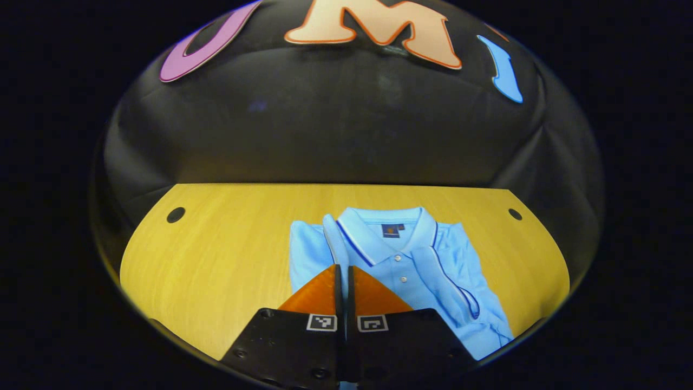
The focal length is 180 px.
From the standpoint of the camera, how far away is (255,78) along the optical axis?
0.638 ft

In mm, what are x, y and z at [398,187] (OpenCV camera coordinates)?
(111, -23, 360)

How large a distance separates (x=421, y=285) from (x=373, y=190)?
0.225m

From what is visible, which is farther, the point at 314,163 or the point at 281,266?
the point at 314,163

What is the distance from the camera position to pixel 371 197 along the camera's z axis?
1.051 ft

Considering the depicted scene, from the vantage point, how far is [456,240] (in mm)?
230

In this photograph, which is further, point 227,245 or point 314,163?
point 314,163

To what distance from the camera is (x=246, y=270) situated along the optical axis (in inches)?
6.58

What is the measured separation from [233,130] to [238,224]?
0.198 meters

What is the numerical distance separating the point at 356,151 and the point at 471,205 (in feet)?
0.945

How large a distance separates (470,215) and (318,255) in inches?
11.94

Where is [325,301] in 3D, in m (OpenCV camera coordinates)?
(-0.013, 0.071, 0.085)

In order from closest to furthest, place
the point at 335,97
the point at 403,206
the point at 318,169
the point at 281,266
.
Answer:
the point at 281,266, the point at 335,97, the point at 403,206, the point at 318,169

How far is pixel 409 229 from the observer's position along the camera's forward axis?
254 mm

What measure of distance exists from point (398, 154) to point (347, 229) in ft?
0.668

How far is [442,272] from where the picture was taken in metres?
0.168

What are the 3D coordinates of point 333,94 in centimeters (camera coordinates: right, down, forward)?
(-2.2, -19.3, 24.0)

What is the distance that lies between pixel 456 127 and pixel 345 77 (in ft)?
0.822

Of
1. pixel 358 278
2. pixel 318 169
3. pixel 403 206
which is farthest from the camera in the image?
pixel 318 169

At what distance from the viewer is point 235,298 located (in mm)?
131

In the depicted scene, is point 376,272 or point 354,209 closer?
point 376,272

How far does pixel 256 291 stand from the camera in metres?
0.147

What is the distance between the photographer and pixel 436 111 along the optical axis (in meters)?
0.266
